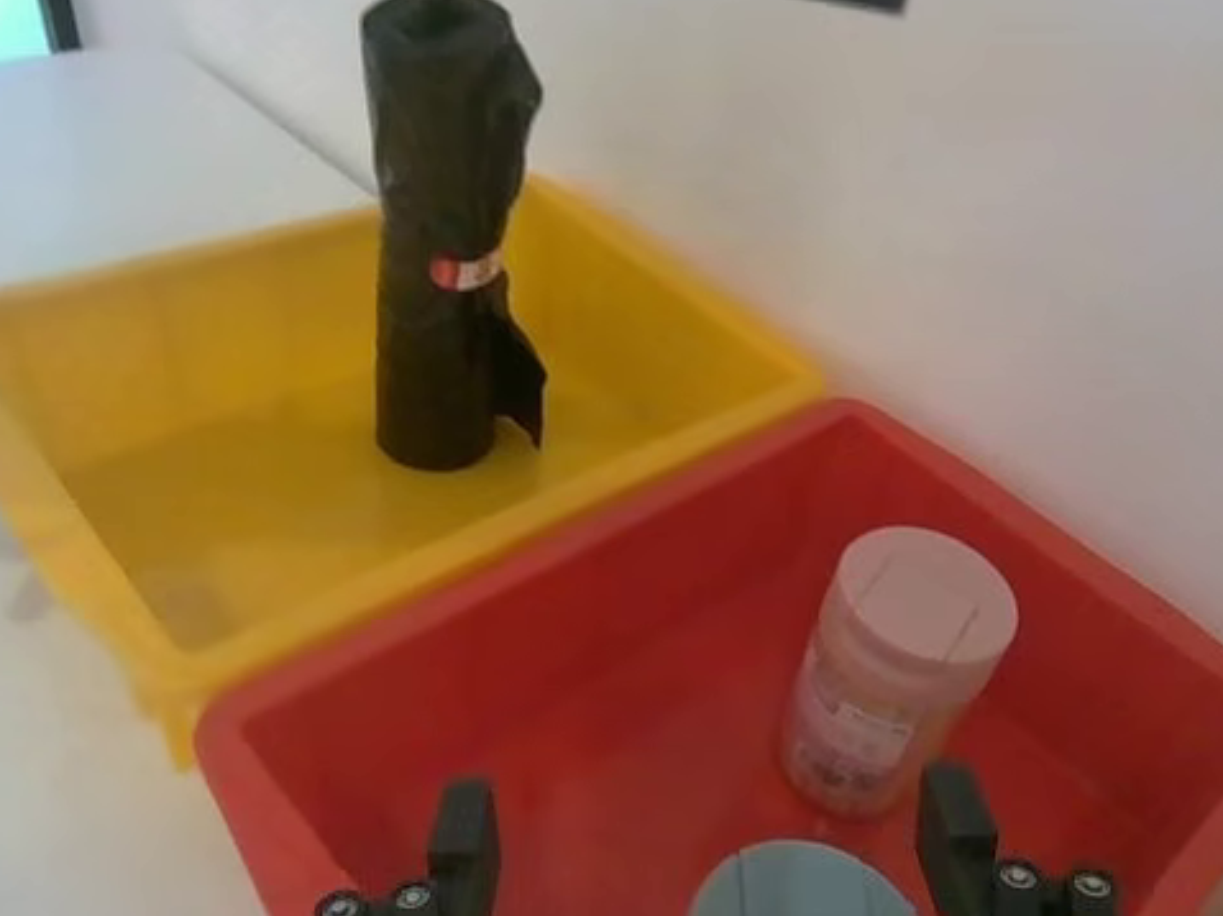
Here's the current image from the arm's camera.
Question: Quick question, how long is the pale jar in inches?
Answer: Somewhere around 3.5 in.

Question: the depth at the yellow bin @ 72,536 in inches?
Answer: Its depth is about 9.7 in.

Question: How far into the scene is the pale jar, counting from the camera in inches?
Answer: About 10.2 in.

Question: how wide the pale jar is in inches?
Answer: The pale jar: about 1.8 in.

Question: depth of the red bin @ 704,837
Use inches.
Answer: Depth: 11.8 in.

